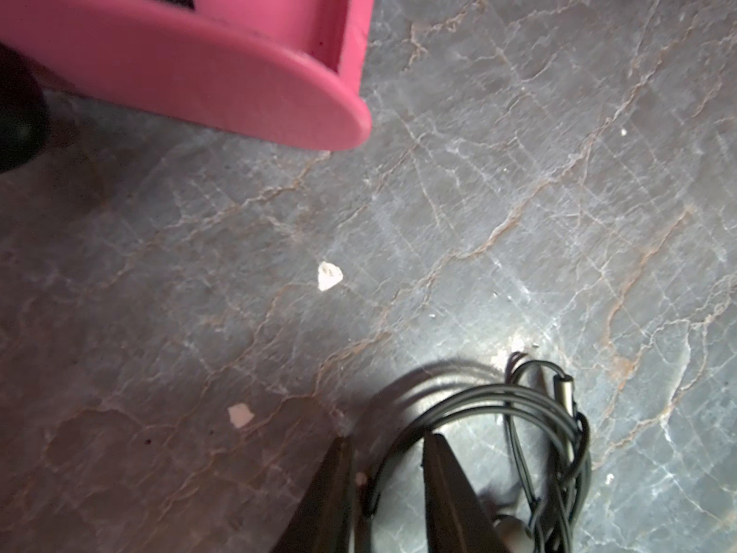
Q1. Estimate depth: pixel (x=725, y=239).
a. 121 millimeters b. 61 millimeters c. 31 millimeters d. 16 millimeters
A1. a

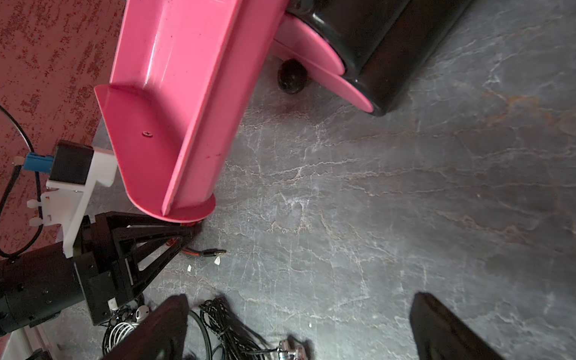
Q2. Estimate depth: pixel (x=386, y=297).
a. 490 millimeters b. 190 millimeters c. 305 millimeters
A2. b

